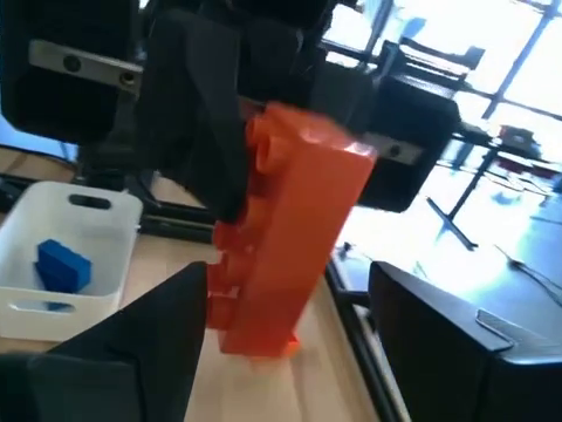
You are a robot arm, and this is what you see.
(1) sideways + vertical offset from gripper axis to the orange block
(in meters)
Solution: That's 0.002 m to the right and 0.018 m up.
